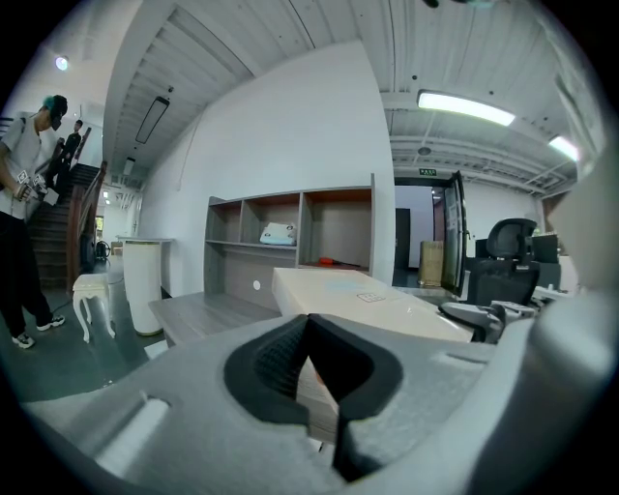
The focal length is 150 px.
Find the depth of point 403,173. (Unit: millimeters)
2561 millimeters
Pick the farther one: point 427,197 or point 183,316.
point 427,197
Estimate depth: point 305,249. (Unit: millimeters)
564 millimeters
